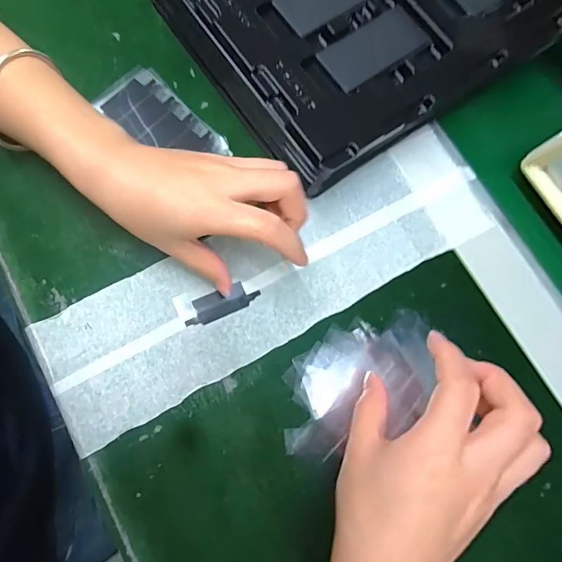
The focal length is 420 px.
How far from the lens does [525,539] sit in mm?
323

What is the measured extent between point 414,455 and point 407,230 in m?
0.17

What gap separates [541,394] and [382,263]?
0.14m

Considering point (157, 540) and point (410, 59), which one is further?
point (410, 59)

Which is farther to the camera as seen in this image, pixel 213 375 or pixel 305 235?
pixel 305 235

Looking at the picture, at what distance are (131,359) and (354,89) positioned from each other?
237 mm

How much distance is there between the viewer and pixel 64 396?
0.859ft

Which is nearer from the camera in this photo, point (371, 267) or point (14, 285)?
point (14, 285)

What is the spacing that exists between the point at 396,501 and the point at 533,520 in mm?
152

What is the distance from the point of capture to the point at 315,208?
323 mm

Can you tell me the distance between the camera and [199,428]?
281 millimetres

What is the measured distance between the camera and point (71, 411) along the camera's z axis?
0.858 feet

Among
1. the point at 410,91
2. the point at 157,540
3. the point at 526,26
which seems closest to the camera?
the point at 157,540

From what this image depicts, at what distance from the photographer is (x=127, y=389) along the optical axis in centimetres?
27.3

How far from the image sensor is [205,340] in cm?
29.0

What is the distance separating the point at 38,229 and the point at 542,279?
374mm

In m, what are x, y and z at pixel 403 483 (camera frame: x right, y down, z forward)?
(0.055, 0.096, 0.227)

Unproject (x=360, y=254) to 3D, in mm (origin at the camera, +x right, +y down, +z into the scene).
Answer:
(54, -21, 326)

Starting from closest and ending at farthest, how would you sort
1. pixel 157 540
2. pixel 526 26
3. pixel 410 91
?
pixel 157 540 → pixel 410 91 → pixel 526 26

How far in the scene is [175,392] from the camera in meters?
0.28

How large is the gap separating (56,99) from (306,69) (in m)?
0.17

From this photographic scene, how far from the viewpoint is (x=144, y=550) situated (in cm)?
26.0

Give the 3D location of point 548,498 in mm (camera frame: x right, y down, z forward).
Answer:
(168, 140, 325)
